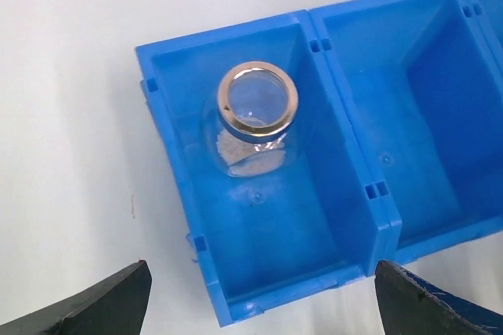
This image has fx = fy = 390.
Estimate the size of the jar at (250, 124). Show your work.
Real size ≈ 10.8 cm
Edge pixels: (250, 61), (250, 175)
Apparent size = 175 - 61 = 114 px
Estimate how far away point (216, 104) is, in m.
0.32
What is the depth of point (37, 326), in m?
0.09
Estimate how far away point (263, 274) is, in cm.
39.9
